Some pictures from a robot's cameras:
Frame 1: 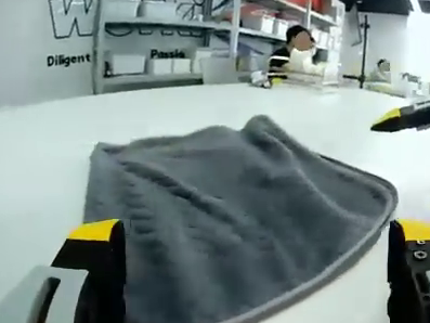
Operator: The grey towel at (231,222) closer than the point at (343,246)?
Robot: no
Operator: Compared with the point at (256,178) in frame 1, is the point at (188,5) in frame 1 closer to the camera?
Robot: no
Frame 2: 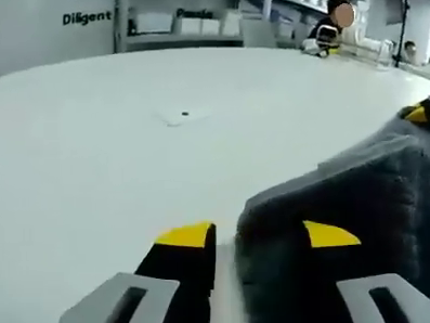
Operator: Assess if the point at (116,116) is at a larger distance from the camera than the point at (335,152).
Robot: yes
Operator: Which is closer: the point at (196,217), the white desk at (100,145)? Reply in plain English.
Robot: The point at (196,217) is closest.
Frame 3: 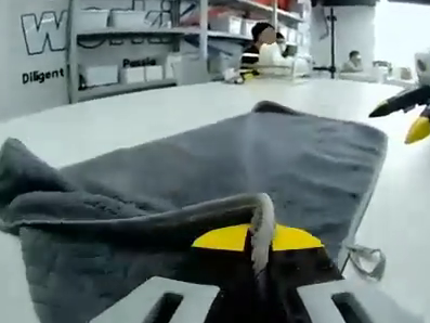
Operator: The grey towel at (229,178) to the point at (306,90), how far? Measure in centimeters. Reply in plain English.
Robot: Roughly 84 centimetres.
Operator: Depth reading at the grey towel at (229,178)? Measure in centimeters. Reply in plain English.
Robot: About 26 centimetres.
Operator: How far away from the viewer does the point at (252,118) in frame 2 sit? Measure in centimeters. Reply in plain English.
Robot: Maybe 29 centimetres.
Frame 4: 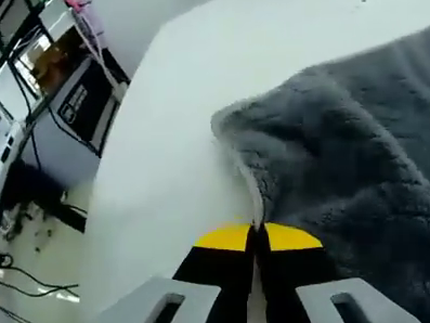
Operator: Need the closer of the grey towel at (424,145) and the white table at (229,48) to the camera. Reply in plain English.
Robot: The grey towel, by the look of it.
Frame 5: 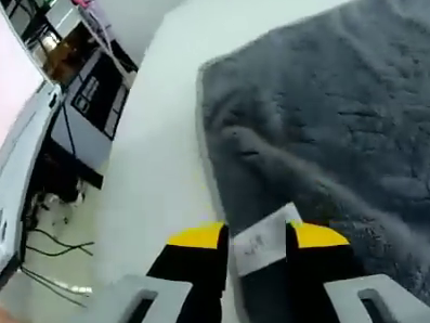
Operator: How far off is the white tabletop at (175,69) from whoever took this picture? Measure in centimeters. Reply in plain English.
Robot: Estimated at 38 centimetres.
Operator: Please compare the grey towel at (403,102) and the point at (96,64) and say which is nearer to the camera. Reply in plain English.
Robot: It looks like the grey towel at (403,102) is nearer.
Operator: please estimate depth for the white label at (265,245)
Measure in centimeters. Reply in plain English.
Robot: That's 14 centimetres.
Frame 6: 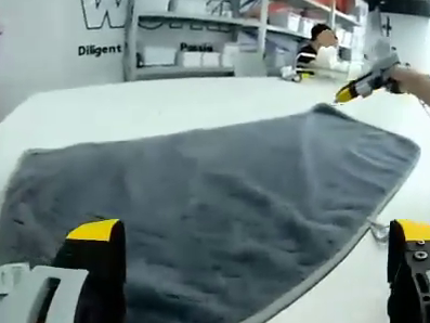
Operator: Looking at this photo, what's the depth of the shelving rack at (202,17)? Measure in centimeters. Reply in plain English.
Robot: About 208 centimetres from the camera.
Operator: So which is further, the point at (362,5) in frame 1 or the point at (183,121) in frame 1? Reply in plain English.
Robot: Looks like the point at (362,5) in frame 1.
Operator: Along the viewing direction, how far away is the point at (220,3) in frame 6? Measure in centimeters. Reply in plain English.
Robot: It's roughly 262 centimetres from the lens.
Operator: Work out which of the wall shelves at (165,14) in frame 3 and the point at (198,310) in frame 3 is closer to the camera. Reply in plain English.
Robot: The point at (198,310) in frame 3 sits closer.
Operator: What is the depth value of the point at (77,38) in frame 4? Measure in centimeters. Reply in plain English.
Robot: It's 196 centimetres away.
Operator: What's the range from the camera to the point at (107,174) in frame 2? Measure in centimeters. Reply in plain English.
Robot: It's about 19 centimetres away.
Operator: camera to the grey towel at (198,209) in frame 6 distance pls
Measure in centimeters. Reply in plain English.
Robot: Approximately 23 centimetres.
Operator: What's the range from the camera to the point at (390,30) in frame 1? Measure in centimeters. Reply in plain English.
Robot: I'd say 375 centimetres.
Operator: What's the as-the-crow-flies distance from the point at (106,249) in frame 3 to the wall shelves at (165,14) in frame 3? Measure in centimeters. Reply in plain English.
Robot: Somewhere around 327 centimetres.
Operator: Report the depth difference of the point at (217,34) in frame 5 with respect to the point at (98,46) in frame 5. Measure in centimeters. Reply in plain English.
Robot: -171 centimetres.
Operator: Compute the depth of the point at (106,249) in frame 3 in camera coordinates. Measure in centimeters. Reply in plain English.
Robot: Roughly 16 centimetres from the viewpoint.
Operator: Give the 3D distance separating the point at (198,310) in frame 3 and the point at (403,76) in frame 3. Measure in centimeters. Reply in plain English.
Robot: 438 centimetres
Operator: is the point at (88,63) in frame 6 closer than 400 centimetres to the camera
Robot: yes
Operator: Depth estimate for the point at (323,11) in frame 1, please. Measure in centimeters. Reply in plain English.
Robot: I'd say 407 centimetres.
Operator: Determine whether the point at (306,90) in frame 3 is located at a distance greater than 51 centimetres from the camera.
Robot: yes
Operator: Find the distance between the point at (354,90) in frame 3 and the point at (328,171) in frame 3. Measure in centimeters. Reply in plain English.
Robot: About 97 centimetres.
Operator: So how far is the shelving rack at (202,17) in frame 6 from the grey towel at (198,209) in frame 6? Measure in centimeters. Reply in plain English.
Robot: Looks like 242 centimetres.
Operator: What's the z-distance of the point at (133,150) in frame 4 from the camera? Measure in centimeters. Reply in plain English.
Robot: It's about 28 centimetres away.
